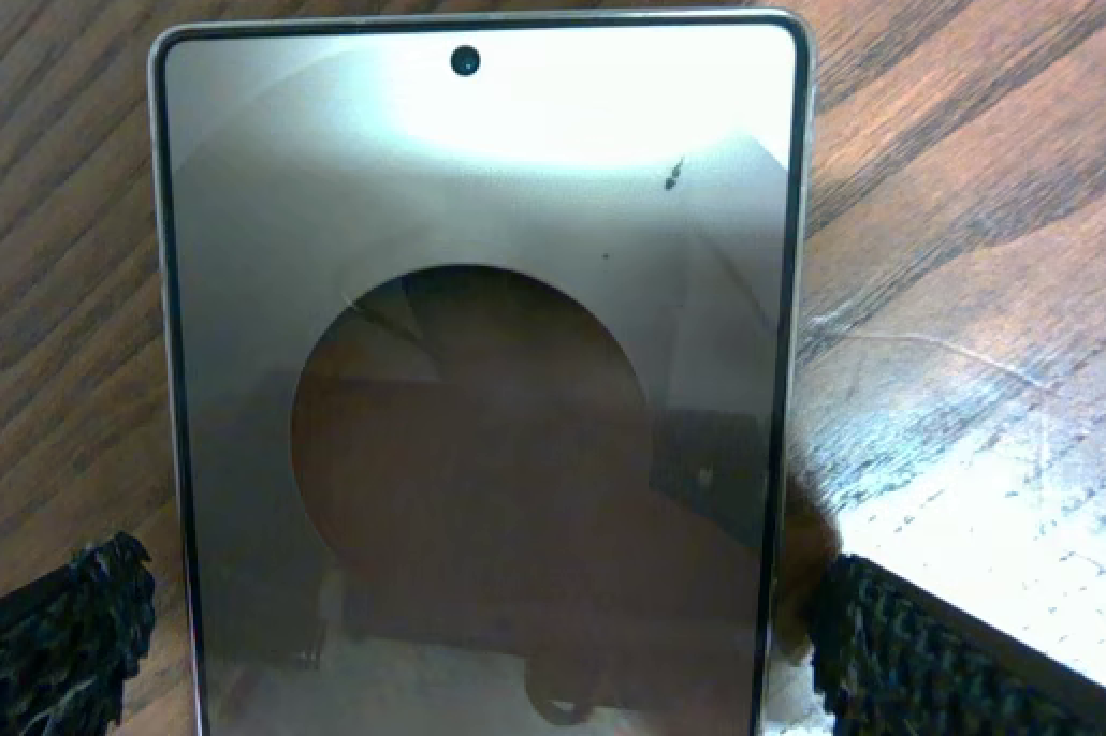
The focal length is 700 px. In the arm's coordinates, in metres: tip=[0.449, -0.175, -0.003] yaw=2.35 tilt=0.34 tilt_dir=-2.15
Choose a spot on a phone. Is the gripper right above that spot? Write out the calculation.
Phone: at (477, 661)
Where the gripper would land: (475, 597)
Offset right in the image ≈ 0.000 m
Offset up in the image ≈ -0.008 m
Image right, in the arm's axes = (cos(yaw), sin(yaw)) = (cos(2.35), sin(2.35)) = (-0.703, 0.711)
Image up, in the arm's axes = (-sin(yaw), cos(yaw)) = (-0.711, -0.703)
Move = offset right · image right + offset up · image up = 0.000 · (-0.703, 0.711) + (-0.008) · (-0.711, -0.703) = (0.006, 0.006) m
Target = tip + move = (0.449, -0.175) + (0.006, 0.006) = (0.455, -0.169) m
Length of the move = √(0.006² + 0.006²) = 0.008 m
Lined up (within 0.02 m)? 0.008 < 0.02, so yes
